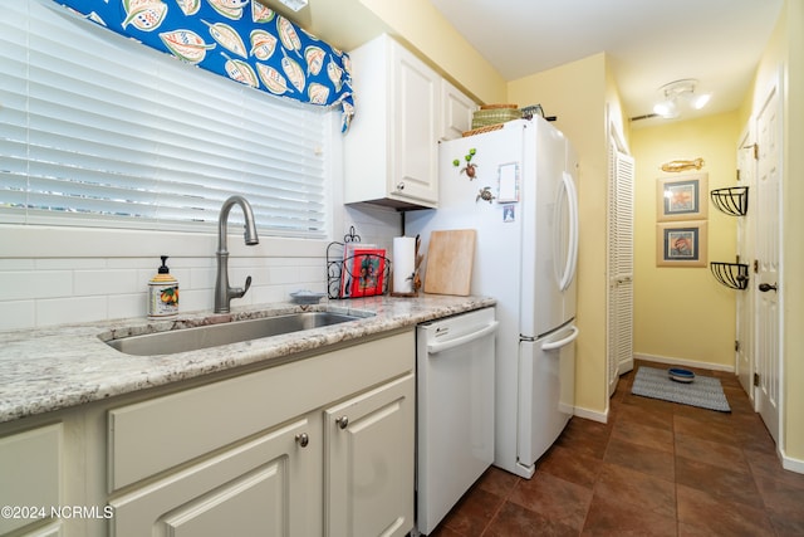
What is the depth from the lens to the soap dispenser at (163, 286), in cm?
117.8
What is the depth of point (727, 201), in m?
3.28
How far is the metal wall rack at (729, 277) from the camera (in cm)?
336.7
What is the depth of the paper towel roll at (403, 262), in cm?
186.1
